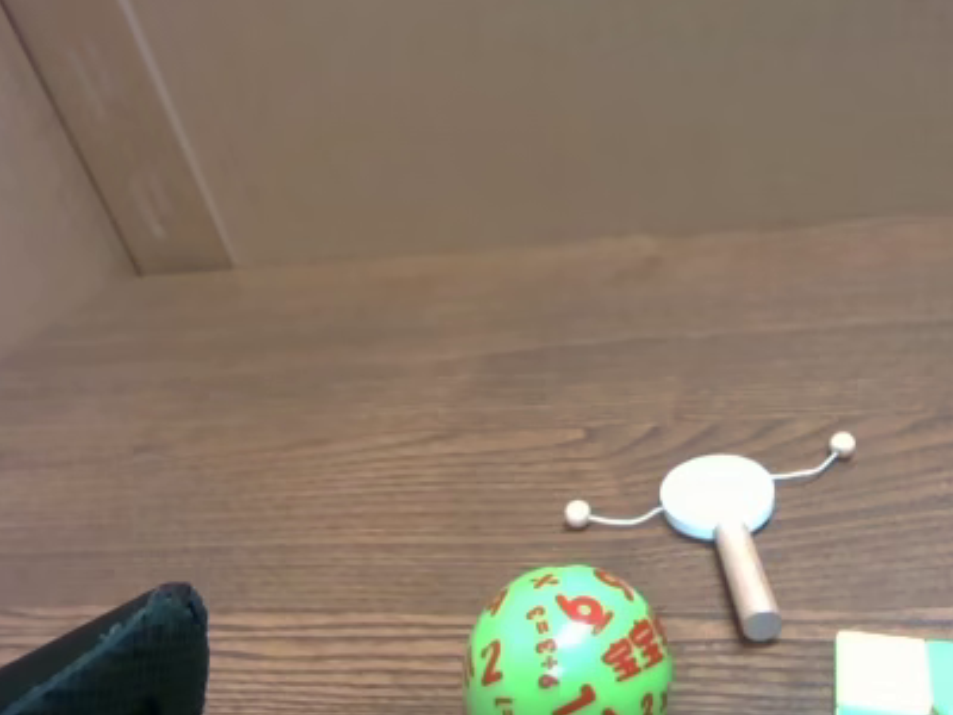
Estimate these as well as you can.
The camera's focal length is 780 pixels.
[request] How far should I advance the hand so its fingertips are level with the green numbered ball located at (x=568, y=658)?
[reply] roughly 8.7 centimetres
